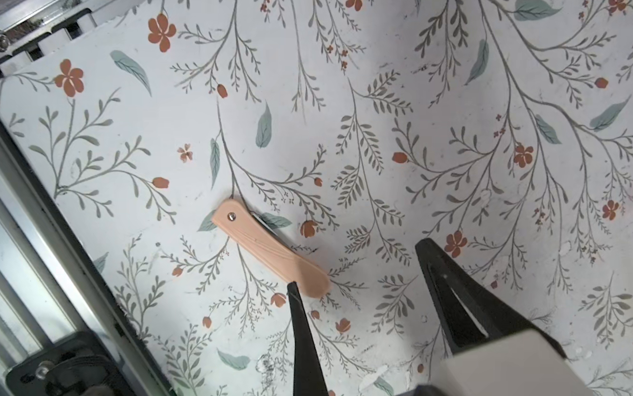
Say the depth of point (493, 213). No need to be exact. -> Around 26 cm.
Say the depth of point (38, 283). No need to be exact. -> Around 20 cm.
Say the depth of point (421, 337). No need to be exact. -> Around 27 cm.
Say the depth of point (611, 278). No need to be exact. -> Around 29 cm.
Say the depth of point (149, 24). No need to be exact. -> Around 19 cm.
